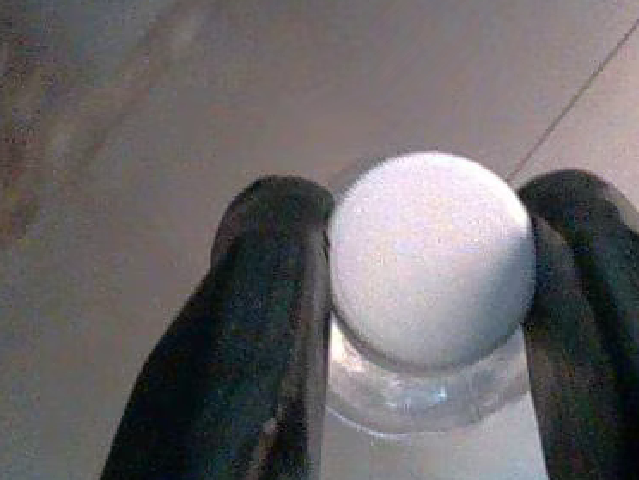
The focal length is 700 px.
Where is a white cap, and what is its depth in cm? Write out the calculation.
Position in the image: (432, 234)
Edge pixels: (432, 153), (432, 367)
Size in pixels = 367 - 153 = 214 px
Physical size: about 2.8 cm
Distance from the camera = focal length * physical size / size in pixels = 700 * 2.8 / 214 = 9.2 cm
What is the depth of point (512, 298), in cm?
8.9
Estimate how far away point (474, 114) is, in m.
0.633
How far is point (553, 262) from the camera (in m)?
0.082
